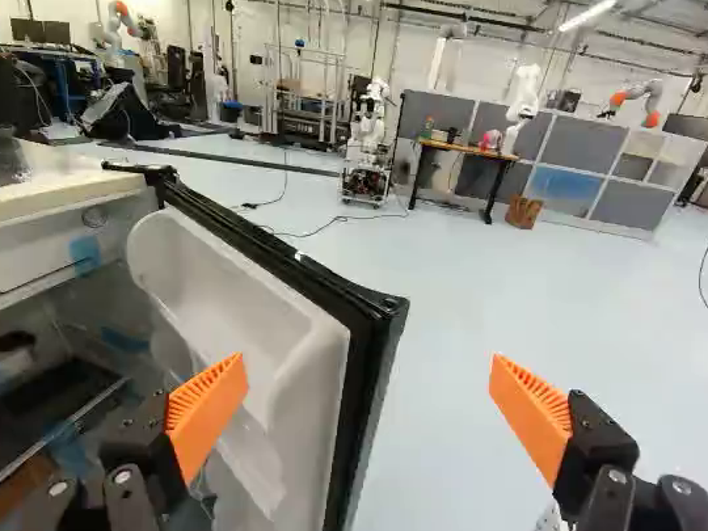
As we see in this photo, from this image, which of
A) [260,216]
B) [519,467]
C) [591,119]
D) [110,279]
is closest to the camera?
[110,279]

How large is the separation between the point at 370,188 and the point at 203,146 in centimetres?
336.5

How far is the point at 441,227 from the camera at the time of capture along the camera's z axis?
3248 millimetres

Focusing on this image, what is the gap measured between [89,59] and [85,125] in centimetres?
153.7

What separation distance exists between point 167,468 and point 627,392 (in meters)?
1.957

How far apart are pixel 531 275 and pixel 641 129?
2.698 meters

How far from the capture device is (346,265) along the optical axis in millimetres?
2215

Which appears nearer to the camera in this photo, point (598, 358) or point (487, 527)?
point (487, 527)

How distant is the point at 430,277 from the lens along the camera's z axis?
2.211 m

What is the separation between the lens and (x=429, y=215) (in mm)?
3574

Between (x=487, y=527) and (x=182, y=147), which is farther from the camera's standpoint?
(x=182, y=147)

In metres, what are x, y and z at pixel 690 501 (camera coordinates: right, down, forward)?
(0.104, 0.073, 0.081)

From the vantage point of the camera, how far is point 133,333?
0.671 m

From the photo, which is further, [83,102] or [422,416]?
[83,102]

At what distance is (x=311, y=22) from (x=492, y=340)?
8266mm

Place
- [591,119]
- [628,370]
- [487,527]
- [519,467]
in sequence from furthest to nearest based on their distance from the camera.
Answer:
[591,119]
[628,370]
[519,467]
[487,527]

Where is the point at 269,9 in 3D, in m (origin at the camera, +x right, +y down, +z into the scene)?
(-1.881, -5.729, 7.555)

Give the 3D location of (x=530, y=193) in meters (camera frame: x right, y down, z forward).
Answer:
(2.223, -0.900, 3.895)

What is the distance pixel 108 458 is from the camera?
0.335 ft

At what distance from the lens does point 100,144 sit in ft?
14.148

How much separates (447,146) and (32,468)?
3607 millimetres

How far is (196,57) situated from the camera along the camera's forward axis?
313.34 inches

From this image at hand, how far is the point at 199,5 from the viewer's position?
7.757 m
